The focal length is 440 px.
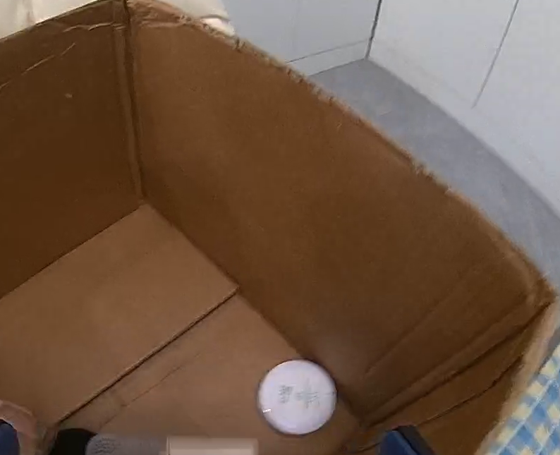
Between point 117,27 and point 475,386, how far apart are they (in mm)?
293

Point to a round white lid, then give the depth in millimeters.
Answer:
(297, 398), 303 millimeters

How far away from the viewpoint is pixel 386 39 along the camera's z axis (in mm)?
1378

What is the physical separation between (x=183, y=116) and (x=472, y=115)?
4.031 ft

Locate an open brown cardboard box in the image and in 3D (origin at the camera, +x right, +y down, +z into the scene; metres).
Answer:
(209, 89), at (-0.039, -0.083, 0.251)

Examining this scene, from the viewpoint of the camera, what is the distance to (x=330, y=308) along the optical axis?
27.7 cm

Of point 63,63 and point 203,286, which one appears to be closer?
point 63,63

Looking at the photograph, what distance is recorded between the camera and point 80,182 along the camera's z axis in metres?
0.330

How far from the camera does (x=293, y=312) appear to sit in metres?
0.313

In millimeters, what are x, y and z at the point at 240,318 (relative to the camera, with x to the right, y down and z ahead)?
(-32, 74, 353)

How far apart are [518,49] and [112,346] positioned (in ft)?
4.066

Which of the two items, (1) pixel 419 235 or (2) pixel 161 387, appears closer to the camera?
(1) pixel 419 235

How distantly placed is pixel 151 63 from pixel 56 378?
0.248 meters

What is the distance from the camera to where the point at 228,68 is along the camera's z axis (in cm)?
22.9

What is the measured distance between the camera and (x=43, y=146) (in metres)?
0.279

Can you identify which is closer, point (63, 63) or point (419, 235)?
point (419, 235)

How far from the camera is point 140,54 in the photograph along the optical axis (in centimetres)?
27.6

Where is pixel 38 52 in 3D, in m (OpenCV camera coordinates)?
(-0.143, -0.117, 0.229)

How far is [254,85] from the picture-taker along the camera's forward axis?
224mm
